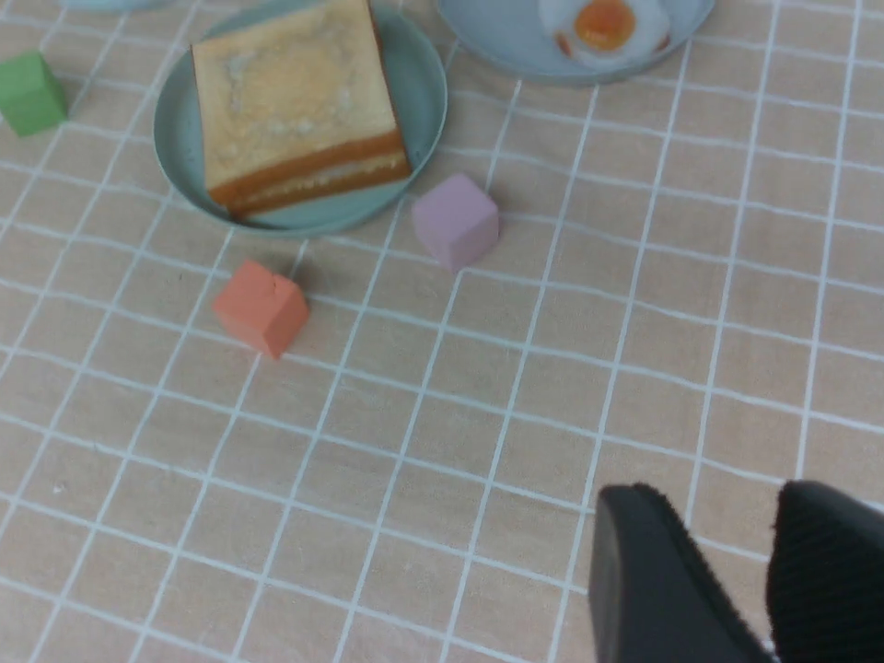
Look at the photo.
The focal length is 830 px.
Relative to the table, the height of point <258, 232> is 19 millimetres.
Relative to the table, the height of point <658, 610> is 332 millimetres.
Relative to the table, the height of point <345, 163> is 25 millimetres.
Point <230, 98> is 39 millimetres above the table.
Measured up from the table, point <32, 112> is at 17 millimetres.
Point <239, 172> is 40 millimetres above the table.
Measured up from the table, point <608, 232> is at 0 millimetres.
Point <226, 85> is 39 millimetres above the table.
